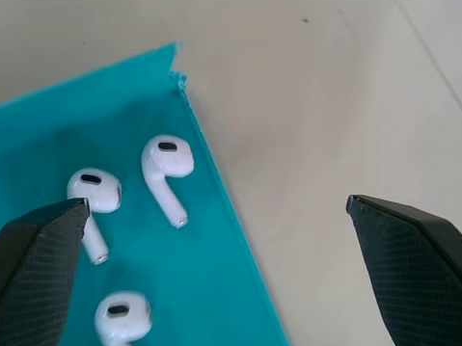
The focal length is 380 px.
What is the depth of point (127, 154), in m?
0.168
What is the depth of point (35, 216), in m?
0.082
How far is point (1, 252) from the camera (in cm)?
6.7
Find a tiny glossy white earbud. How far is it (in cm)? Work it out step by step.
Location: (166, 154)
Edges: (167, 135), (167, 219)
Apparent span = 219 − 135 = 84 px
Real span ≈ 3.5 cm
Depth = focal length × real span / apparent span = 380 × 3.5 / 84 = 15.8 cm
